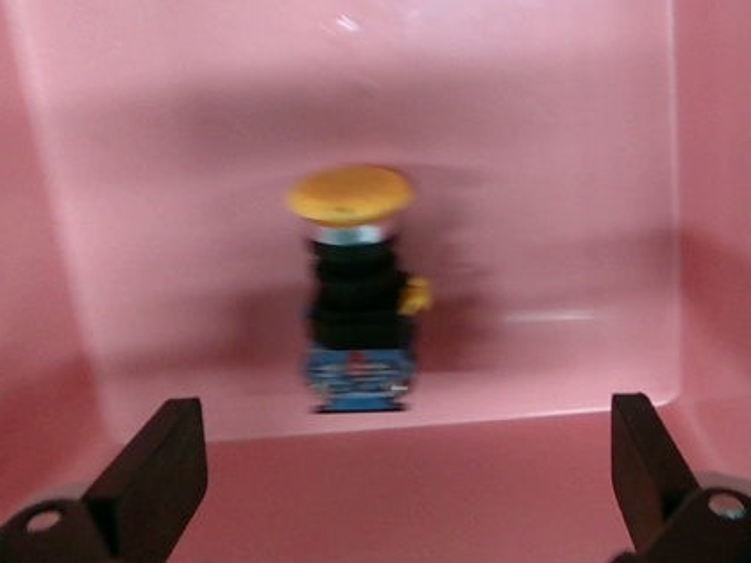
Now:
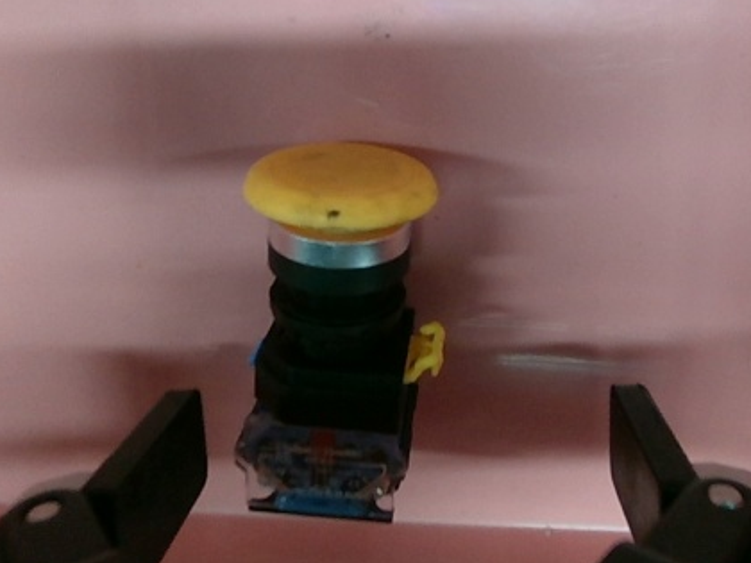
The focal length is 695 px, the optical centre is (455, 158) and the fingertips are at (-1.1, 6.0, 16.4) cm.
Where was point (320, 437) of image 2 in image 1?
[353, 356]
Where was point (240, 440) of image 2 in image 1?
[299, 366]
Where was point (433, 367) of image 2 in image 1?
[424, 305]
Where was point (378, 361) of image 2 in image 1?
[385, 303]
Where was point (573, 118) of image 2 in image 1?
[498, 132]
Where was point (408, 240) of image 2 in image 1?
[398, 224]
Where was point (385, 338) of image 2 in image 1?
[389, 288]
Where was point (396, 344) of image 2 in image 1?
[397, 289]
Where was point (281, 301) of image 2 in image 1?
[316, 269]
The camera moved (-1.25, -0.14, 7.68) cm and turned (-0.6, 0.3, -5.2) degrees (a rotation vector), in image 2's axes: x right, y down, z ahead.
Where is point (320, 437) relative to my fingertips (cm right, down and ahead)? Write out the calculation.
Match in image 1: (353, 356)
Lens distortion: small
With the camera's turn undone = (353, 356) rotated by (0.6, -0.3, 5.2) degrees = (332, 338)
Disparity in y = 338 − 437 = -99 px
Pixels from centre = 338 − 158 = 180 px
Depth = (focal length × move down − pixels from centre × move ahead) / disparity = (695 × (-0.14) − 180 × 7.68) / (-99) = (-97.3 − 1382.4) / (-99) = -1479.7 / (-99) = 14.9 cm
Right of the camera = (x − centre x) × depth / focal length = (320 − 455) × 14.9 / 695 = -2.9 cm
Down from the camera = (y − centre y) × depth / focal length = (437 − 158) × 14.9 / 695 = 6.0 cm
Offset = (right, down, depth) − fingertips = (-2.9, 6.0, 14.9) − (-1.1, 6.0, 16.4) = (-1.8, 0.0, -1.5) cm
Between the fingers? yes
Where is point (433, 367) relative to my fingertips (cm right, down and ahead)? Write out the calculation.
Match in image 1: (424, 305)
Lens distortion: small
With the camera's turn undone = (424, 305) rotated by (0.6, -0.3, 5.2) degrees = (408, 294)
Disparity in y = 294 − 367 = -73 px
Pixels from centre = 294 − 158 = 136 px
Depth = (focal length × move down − pixels from centre × move ahead) / disparity = (695 × (-0.14) − 136 × 7.68) / (-73) = (-97.3 − 1044.48) / (-73) = -1141.78 / (-73) = 15.6 cm
Right of the camera = (x − centre x) × depth / focal length = (433 − 455) × 15.6 / 695 = -0.5 cm
Down from the camera = (y − centre y) × depth / focal length = (367 − 158) × 15.6 / 695 = 4.7 cm
Offset = (right, down, depth) − fingertips = (-0.5, 4.7, 15.6) − (-1.1, 6.0, 16.4) = (0.6, -1.3, -0.8) cm
Between the fingers? maybe
